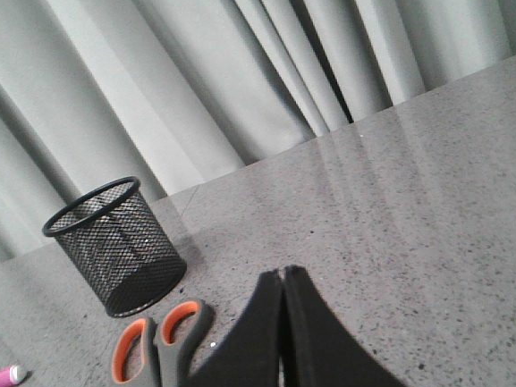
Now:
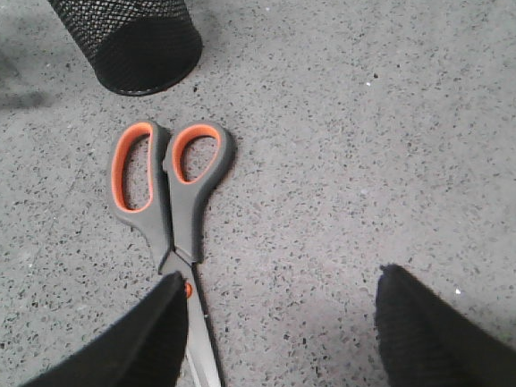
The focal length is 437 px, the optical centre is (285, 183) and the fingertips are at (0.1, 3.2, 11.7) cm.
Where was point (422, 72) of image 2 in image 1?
[344, 217]
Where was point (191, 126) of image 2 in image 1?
[176, 307]
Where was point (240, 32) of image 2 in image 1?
[213, 248]
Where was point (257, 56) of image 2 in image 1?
[226, 255]
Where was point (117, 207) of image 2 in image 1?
[115, 383]
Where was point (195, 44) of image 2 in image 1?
[180, 264]
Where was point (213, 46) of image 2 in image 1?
[194, 263]
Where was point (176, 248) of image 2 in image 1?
out of view
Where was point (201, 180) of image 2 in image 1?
[184, 337]
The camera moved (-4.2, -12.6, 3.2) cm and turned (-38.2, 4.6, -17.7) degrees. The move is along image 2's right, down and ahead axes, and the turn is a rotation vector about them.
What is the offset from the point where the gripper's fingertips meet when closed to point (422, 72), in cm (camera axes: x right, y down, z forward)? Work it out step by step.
In image 1: (344, 217)
Lens distortion: small
With the camera's turn undone = (344, 217) rotated by (38.2, -4.6, 17.7) degrees = (351, -87)
Disparity in y = -87 − 72 = -159 px
Pixels from centre = -87 − 183 = -270 px
Depth = (focal length × move down − pixels from centre × move ahead) / disparity = (437 × (-12.6) − (-270) × 3.2) / (-159) = (-5506.2 − (-864)) / (-159) = -4642.2 / (-159) = 29.2 cm
Right of the camera = (x − centre x) × depth / focal length = (422 − 285) × 29.2 / 437 = 9.2 cm
Down from the camera = (y − centre y) × depth / focal length = (72 − 183) × 29.2 / 437 = -7.4 cm
Offset = (right, down, depth) − fingertips = (9.2, -7.4, 29.2) − (0.1, 3.2, 11.7) = (9.1, -10.6, 17.5) cm
Would the fingertips close on that exact spot? no
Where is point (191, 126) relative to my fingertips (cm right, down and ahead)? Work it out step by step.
In image 1: (176, 307)
Lens distortion: small
With the camera's turn undone = (176, 307) rotated by (38.2, -4.6, 17.7) degrees = (141, -44)
Disparity in y = -44 − 126 = -170 px
Pixels from centre = -44 − 183 = -227 px
Depth = (focal length × move down − pixels from centre × move ahead) / disparity = (437 × (-12.6) − (-227) × 3.2) / (-170) = (-5506.2 − (-726.4)) / (-170) = -4779.8 / (-170) = 28.1 cm
Right of the camera = (x − centre x) × depth / focal length = (191 − 285) × 28.1 / 437 = -6.0 cm
Down from the camera = (y − centre y) × depth / focal length = (126 − 183) × 28.1 / 437 = -3.7 cm
Offset = (right, down, depth) − fingertips = (-6.0, -3.7, 28.1) − (0.1, 3.2, 11.7) = (-6.1, -6.9, 16.4) cm
Would the fingertips close on that exact spot? no
